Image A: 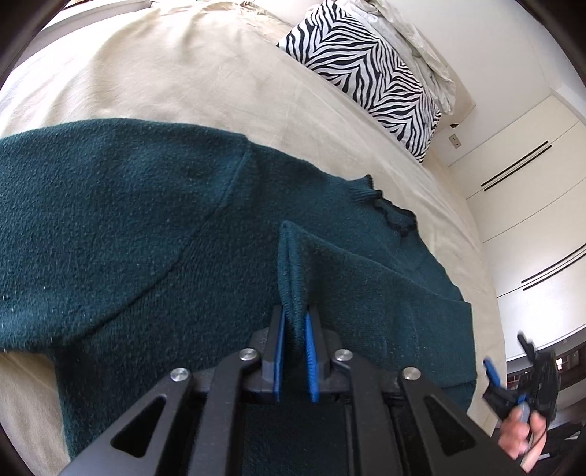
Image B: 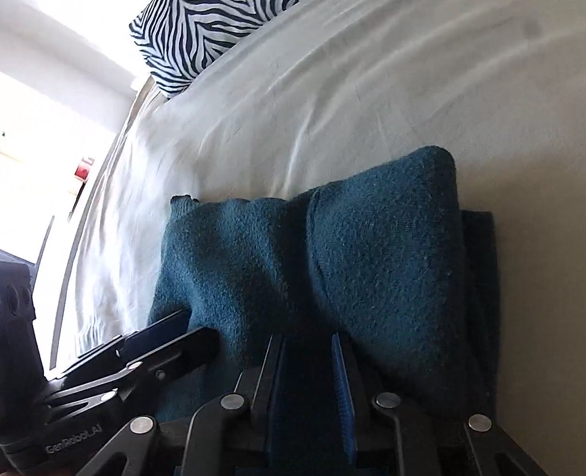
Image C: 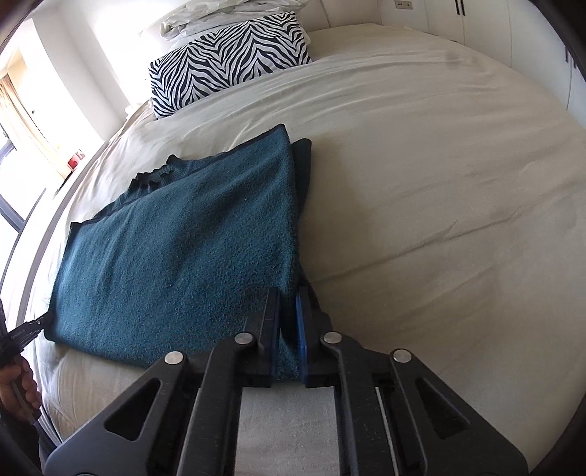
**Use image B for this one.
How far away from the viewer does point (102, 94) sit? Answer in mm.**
1550

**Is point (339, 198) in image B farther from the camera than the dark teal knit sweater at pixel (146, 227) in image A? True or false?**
true

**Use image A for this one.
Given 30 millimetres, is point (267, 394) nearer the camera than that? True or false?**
false

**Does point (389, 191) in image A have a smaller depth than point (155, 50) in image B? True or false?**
true

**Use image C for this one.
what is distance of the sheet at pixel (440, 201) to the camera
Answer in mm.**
154

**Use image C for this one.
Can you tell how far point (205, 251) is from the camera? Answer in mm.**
173

